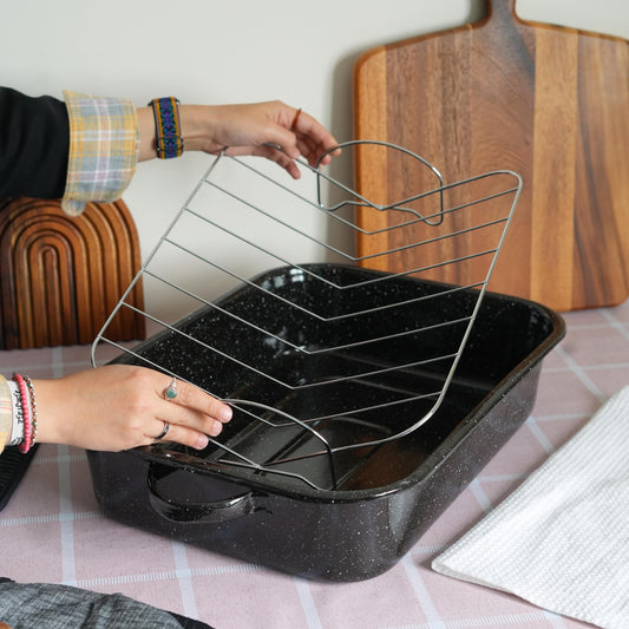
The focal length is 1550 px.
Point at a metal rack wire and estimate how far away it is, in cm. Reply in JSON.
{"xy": [322, 312], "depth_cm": 153.4}
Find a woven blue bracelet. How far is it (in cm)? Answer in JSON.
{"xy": [168, 126], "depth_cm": 141.0}
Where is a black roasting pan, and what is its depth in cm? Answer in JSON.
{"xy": [361, 477], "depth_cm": 132.3}
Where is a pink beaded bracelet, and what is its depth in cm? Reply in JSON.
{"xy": [25, 413], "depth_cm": 114.8}
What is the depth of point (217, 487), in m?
1.167
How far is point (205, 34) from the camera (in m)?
1.506
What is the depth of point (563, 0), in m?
1.580
